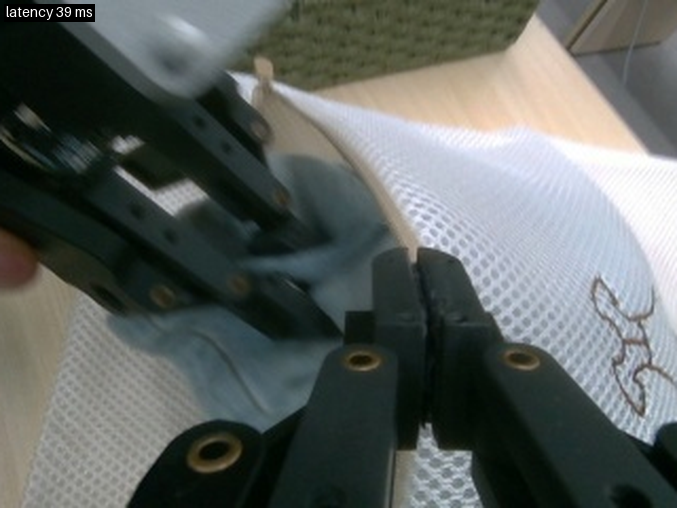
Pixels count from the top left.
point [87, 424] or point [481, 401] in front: point [481, 401]
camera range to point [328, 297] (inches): 6.4
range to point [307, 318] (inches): 5.9
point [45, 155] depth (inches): 4.2
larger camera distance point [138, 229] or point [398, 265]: point [138, 229]
